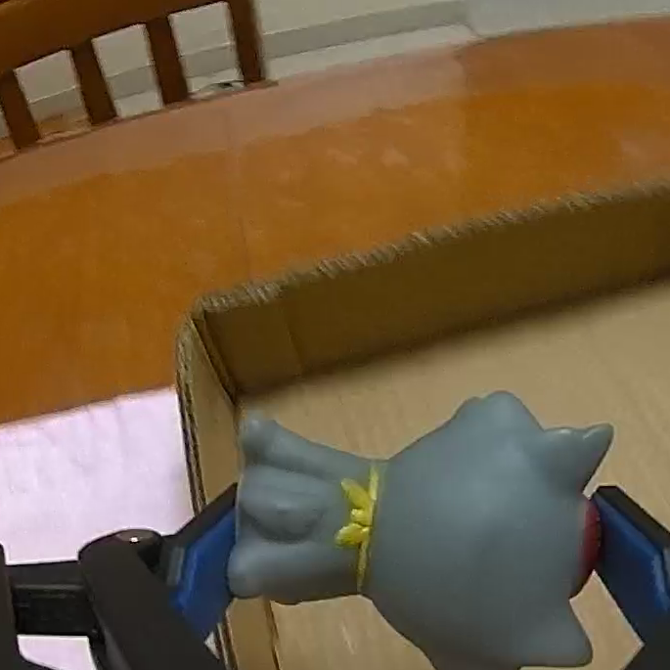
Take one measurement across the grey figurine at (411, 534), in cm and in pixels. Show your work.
Physical size ≈ 6.4 cm
Edges: (237, 518), (596, 552)
Apparent size = √((596 - 237)² + (552 - 518)²) = 361 px
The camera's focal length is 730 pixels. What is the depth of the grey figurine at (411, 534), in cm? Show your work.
Distance from the camera = focal length · physical size / apparent size = 730 · 6.4 / 361 = 12.9 cm
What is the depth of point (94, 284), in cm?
37.6
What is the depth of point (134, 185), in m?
0.432
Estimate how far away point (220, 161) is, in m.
0.439
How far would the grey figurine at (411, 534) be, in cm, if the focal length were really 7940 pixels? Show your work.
Distance from the camera = focal length · physical size / apparent size = 7940 · 6.4 / 361 = 140.8 cm
